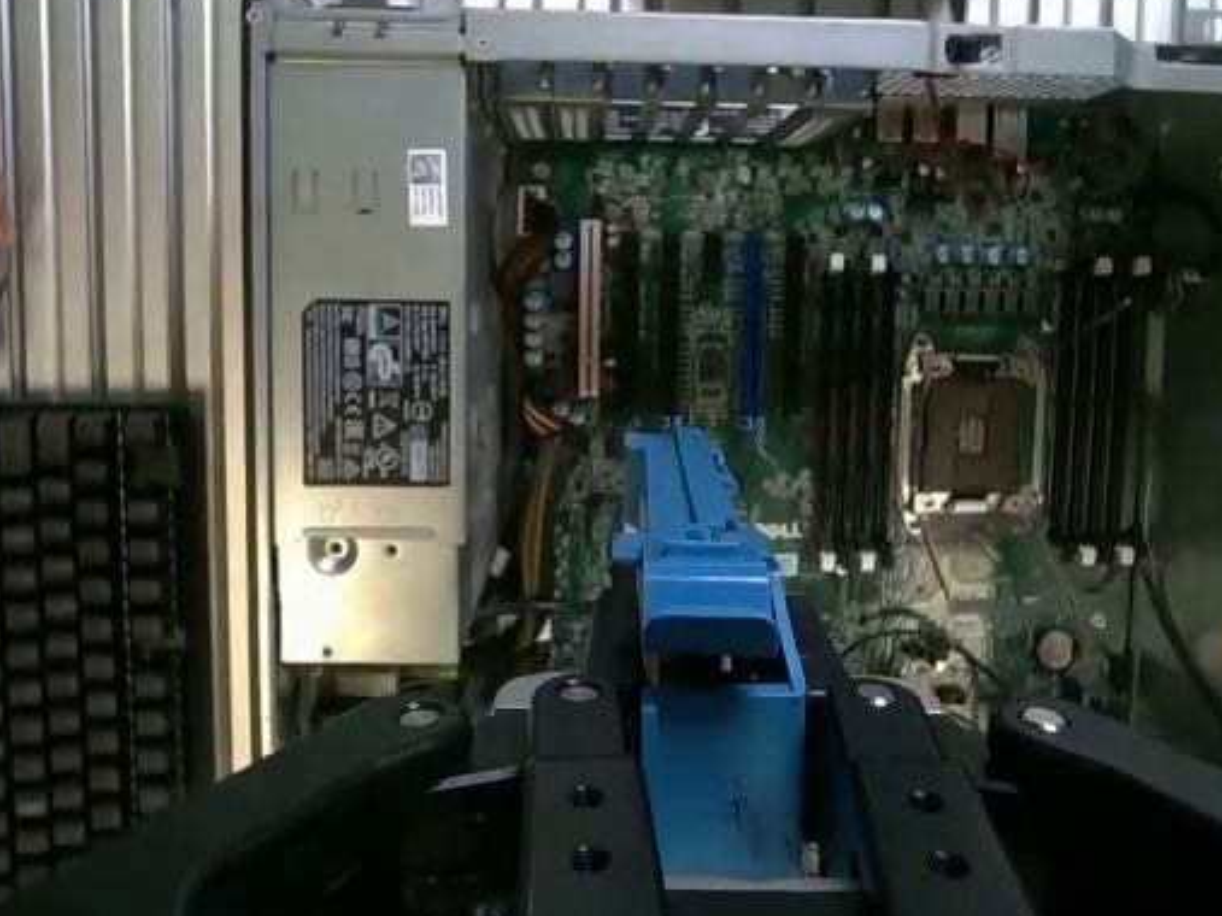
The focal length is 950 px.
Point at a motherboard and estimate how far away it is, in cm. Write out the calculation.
Position in the image: (897, 319)
Edge pixels: (526, 418), (1143, 418)
Size in pixels = 1143 − 526 = 617 px
Real size ≈ 32.0 cm
Distance from the camera = focal length × real size ÷ size in pixels = 950 × 32.0 ÷ 617 = 49.3 cm
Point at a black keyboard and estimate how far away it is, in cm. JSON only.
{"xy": [66, 577], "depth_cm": 45.8}
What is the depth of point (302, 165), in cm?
31.8
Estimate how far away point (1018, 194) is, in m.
0.48
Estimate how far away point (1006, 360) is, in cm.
48.6
